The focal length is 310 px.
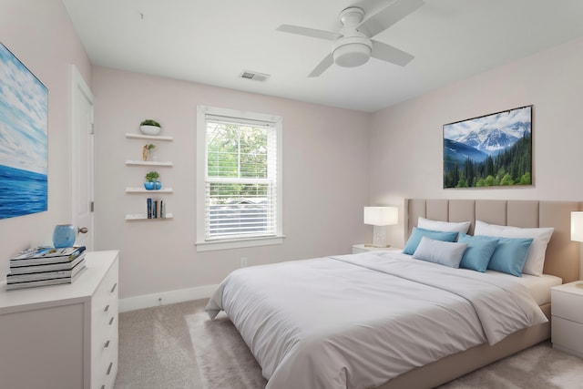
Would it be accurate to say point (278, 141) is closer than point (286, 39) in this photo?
No

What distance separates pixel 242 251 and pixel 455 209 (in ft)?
8.77

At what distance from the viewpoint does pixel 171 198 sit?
359 centimetres

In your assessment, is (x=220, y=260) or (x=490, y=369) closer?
(x=490, y=369)

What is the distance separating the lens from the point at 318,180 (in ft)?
15.1

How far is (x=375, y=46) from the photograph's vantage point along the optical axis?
223cm

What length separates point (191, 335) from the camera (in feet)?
8.95

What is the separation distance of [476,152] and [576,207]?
109 centimetres

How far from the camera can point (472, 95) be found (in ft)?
11.6

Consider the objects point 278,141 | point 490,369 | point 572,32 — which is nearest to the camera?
point 490,369

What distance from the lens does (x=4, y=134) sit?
1.37m

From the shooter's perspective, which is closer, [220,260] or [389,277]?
[389,277]

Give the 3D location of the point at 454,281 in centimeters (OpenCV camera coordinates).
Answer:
(128, 69, 242)

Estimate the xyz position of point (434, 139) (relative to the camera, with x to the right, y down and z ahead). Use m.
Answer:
(1.86, -0.71, 3.98)

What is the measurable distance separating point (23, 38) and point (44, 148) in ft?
1.94

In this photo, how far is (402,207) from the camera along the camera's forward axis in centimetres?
445

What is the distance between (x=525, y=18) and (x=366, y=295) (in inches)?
96.5

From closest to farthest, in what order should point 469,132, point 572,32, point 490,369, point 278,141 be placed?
1. point 490,369
2. point 572,32
3. point 469,132
4. point 278,141

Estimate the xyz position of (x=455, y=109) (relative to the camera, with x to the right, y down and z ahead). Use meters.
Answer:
(1.99, -1.02, 3.71)

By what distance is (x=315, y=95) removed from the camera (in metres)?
4.18

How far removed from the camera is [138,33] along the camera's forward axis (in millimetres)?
2605

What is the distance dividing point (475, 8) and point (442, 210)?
2.26 meters

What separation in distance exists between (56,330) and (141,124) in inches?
104
